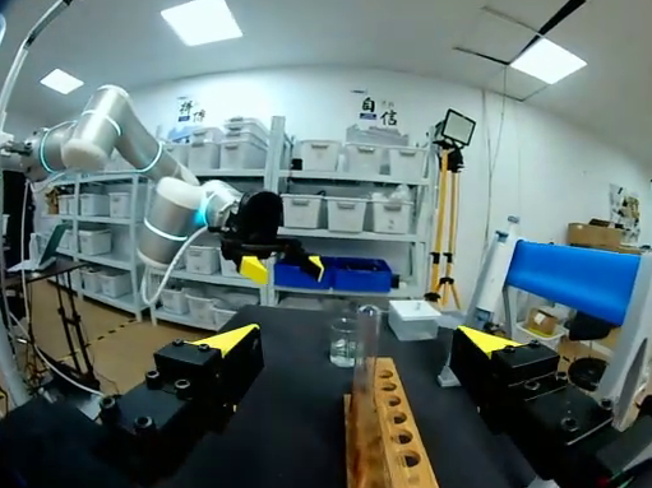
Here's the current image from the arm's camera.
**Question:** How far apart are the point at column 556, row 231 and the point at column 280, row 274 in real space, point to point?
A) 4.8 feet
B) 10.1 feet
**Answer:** B

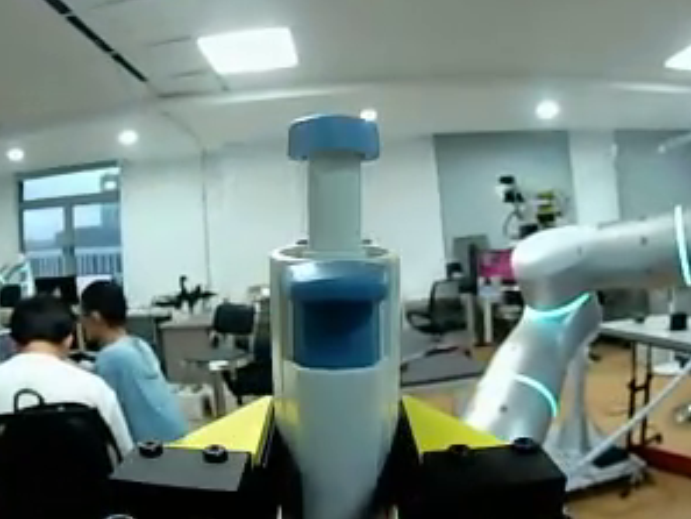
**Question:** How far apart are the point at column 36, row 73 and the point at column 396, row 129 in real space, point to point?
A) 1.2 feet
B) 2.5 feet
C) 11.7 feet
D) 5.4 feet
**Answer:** C

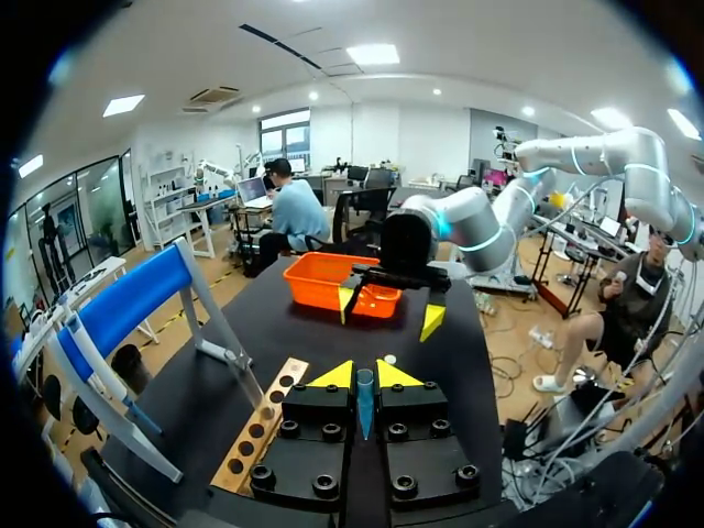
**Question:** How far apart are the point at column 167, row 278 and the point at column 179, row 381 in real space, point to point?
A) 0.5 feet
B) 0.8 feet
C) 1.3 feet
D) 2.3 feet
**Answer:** B

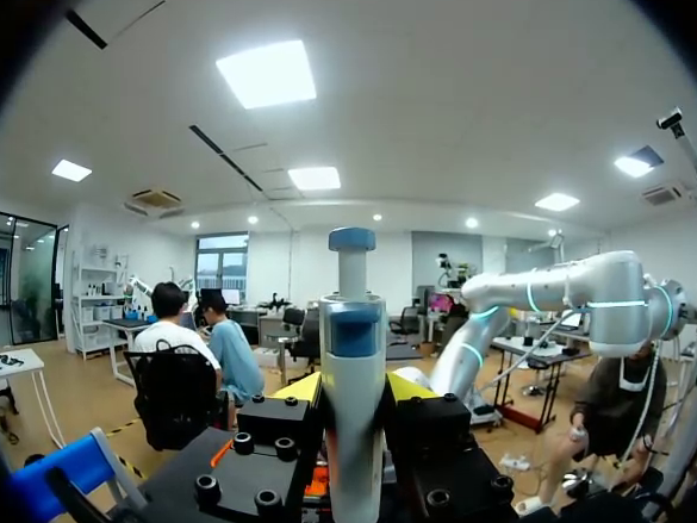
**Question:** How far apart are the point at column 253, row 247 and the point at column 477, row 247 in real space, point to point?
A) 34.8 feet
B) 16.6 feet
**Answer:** B

